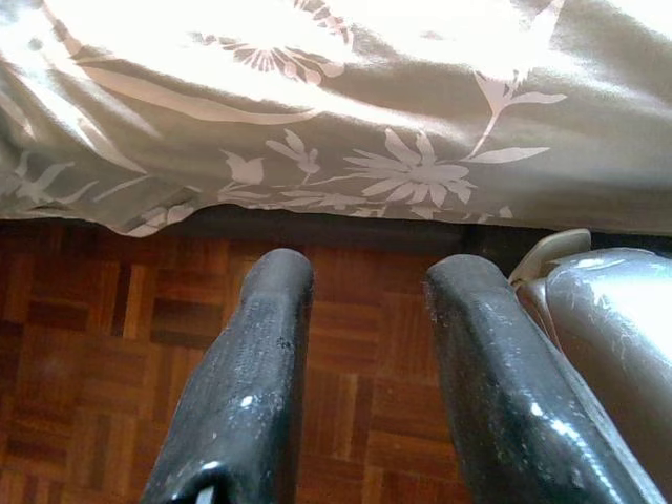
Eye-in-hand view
### Estimate the distance from the camera to the surface at <112, 125>. Answer in cm. Number only.
26.6

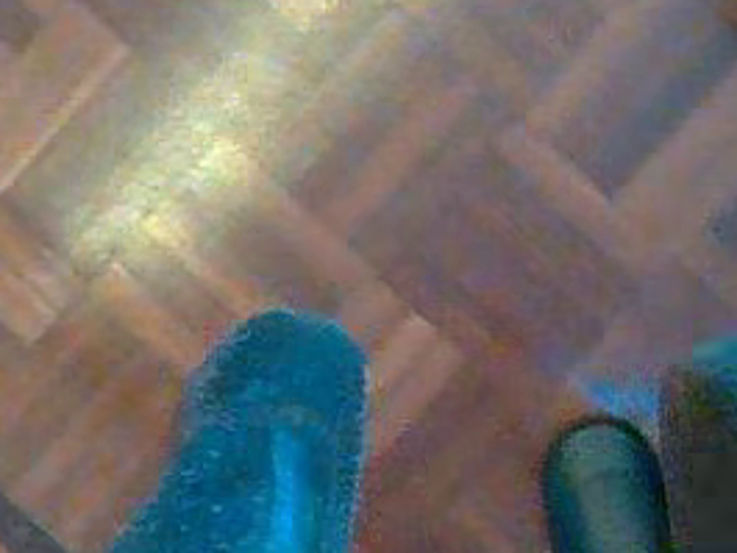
### Estimate the distance from the camera to the surface at <485, 471>. Answer in cm. Number only.
67.4

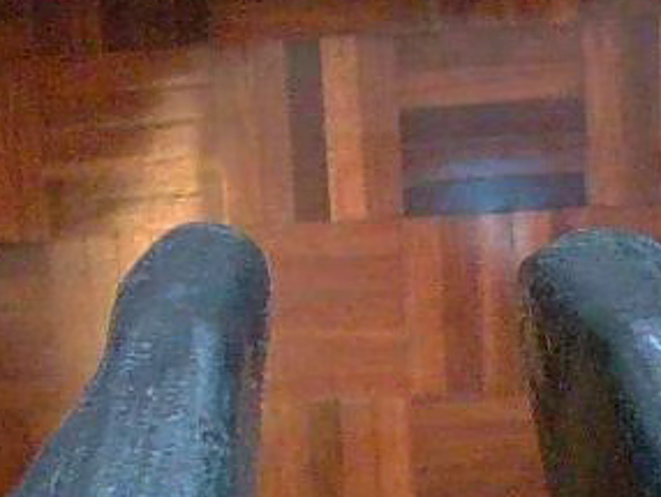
### Estimate the distance from the camera to the surface at <197, 63>. Answer in cm. Number only.
65.6

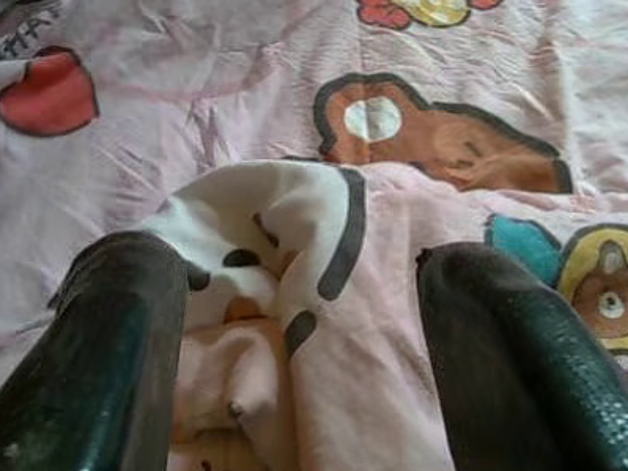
### Estimate the distance from the camera to the surface at <249, 265>. Answer in cm. Number only.
30.2

